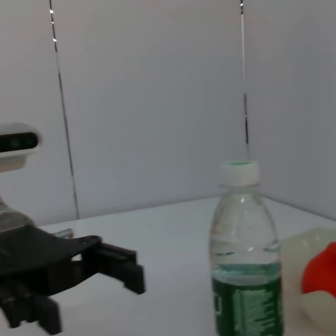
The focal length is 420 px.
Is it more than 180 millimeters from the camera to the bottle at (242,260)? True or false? true
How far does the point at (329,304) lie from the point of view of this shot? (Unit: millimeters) 371 millimeters
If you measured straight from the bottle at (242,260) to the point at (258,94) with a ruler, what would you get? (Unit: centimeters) 63.0 centimeters
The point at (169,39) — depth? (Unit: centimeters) 89.2 centimeters
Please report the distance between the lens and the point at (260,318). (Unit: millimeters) 352 millimeters
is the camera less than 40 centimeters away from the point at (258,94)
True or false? false
